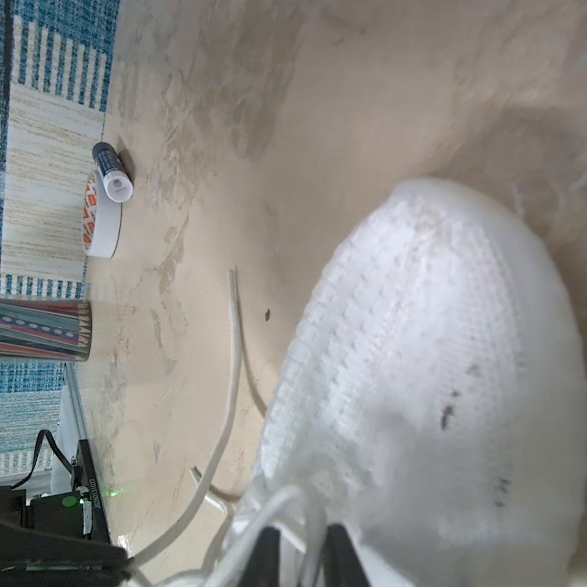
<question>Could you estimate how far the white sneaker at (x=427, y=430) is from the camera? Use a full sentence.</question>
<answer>The z-distance from the camera to the white sneaker is 9.3 centimetres.</answer>
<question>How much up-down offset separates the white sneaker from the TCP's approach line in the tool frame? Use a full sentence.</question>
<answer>According to the wrist camera, the white sneaker sits relative to the claw's center line at 2.6 centimetres up.</answer>
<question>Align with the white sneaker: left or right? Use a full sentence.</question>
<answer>For alignment with the white sneaker, the direction of travel is right.</answer>
